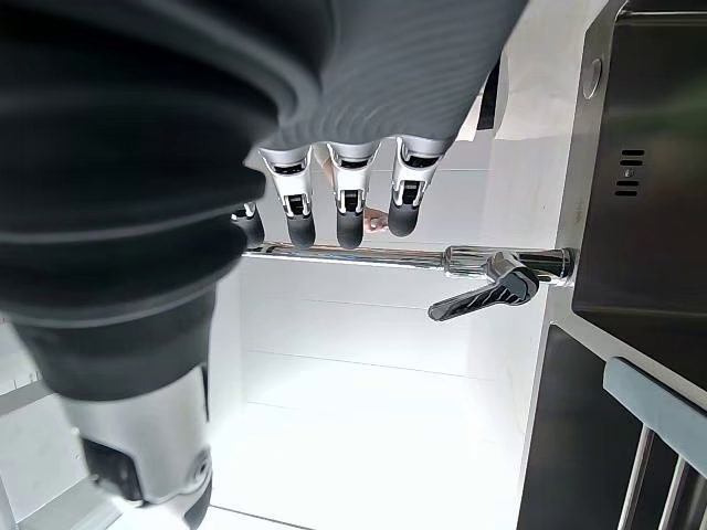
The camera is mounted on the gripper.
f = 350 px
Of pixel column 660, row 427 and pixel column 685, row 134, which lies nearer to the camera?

pixel column 660, row 427

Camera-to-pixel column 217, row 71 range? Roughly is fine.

51 mm or so.

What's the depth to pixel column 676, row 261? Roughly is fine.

Approximately 350 mm.

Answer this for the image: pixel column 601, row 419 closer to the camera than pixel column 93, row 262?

No.

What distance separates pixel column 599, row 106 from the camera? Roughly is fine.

That's 352 mm.

